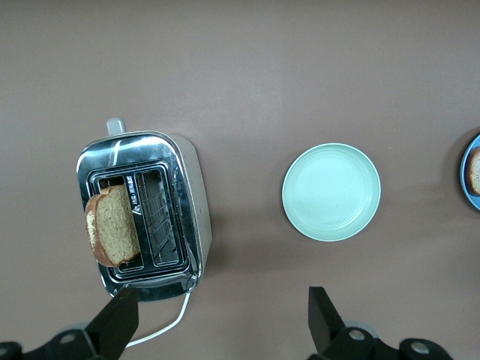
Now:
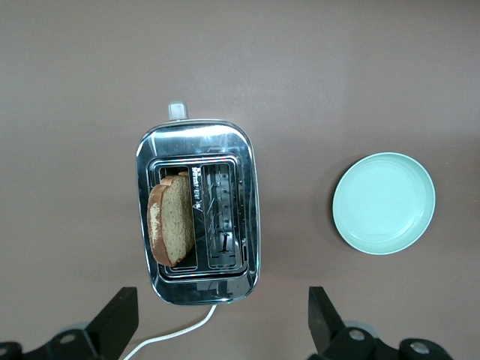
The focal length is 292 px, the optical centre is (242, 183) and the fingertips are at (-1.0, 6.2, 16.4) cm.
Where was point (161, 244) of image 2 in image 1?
[99, 247]
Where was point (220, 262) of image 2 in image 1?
[165, 260]
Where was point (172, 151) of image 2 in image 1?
[106, 164]
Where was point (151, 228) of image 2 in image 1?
[89, 233]
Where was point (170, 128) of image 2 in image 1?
[103, 143]
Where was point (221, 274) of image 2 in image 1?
[166, 271]
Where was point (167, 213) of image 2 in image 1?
[105, 219]
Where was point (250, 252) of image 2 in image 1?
[189, 248]
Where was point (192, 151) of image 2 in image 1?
[124, 162]
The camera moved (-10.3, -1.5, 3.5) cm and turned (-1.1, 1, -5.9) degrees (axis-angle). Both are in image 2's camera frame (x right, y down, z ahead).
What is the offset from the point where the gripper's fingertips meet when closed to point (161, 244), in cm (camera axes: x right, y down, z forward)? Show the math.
In image 1: (99, 247)
Lens distortion: small
With the camera's turn undone = (99, 247) rotated by (1.1, -1, 5.9) degrees = (88, 226)
Disparity in x = 88 − 161 = -73 px
Pixels from centre = 88 − 242 = -154 px
Depth = (focal length × move right − pixels from centre × move ahead) / disparity = (292 × (-10.3) − (-154) × 3.5) / (-73) = (-3007.6 − (-539)) / (-73) = -2468.6 / (-73) = 33.8 cm
Right of the camera = (x − centre x) × depth / focal length = (161 − 242) × 33.8 / 292 = -9.4 cm
Down from the camera = (y − centre y) × depth / focal length = (244 − 183) × 33.8 / 292 = 7.1 cm
From the fingertips = (right, down, depth) − fingertips = (-9.4, 7.1, 33.8) − (-1.0, 6.2, 16.4) = (-8.4, 0.9, 17.4) cm
Between the fingers? no
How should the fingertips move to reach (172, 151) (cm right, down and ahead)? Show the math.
In image 1: (106, 164)
Lens distortion: small
With the camera's turn undone = (106, 164) rotated by (1.1, -1, 5.9) degrees = (102, 144)
Disparity in x = 102 − 172 = -70 px
Pixels from centre = 102 − 242 = -140 px
Depth = (focal length × move right − pixels from centre × move ahead) / disparity = (292 × (-10.3) − (-140) × 3.5) / (-70) = (-3007.6 − (-490)) / (-70) = -2517.6 / (-70) = 36.0 cm
Right of the camera = (x − centre x) × depth / focal length = (172 − 242) × 36.0 / 292 = -8.6 cm
Down from the camera = (y − centre y) × depth / focal length = (151 − 183) × 36.0 / 292 = -3.9 cm
From the fingertips = (right, down, depth) − fingertips = (-8.6, -3.9, 36.0) − (-1.0, 6.2, 16.4) = (-7.6, -10.1, 19.6) cm
Between the fingers? no
